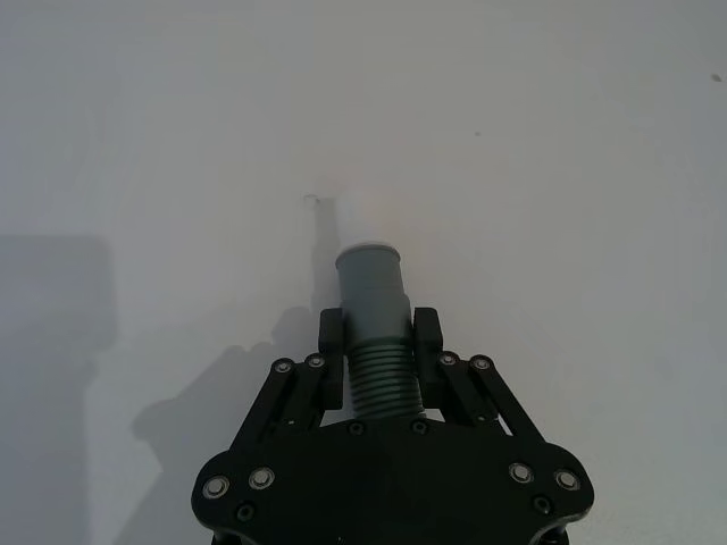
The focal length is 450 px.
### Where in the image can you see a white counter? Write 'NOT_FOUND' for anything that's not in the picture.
column 170, row 136

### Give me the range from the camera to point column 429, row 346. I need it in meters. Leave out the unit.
0.155

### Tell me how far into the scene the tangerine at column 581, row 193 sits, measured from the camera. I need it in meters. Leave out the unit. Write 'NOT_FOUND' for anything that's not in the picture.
NOT_FOUND

